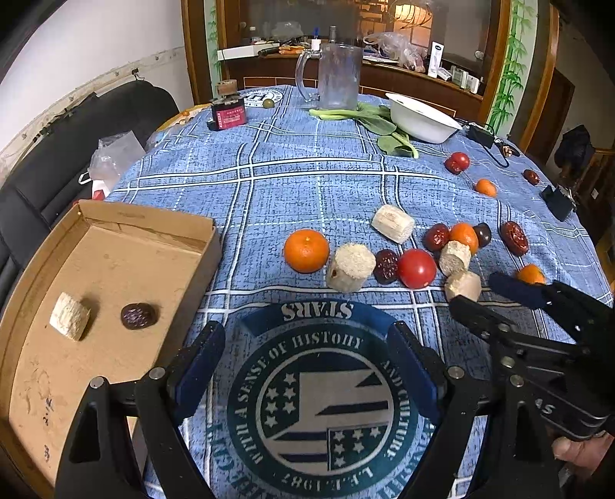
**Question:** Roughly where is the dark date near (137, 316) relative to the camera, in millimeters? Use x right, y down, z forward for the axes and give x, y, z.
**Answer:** (-115, 39, 127)

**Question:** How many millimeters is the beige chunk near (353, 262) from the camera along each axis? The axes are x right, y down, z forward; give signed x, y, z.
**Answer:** (32, 3, 159)

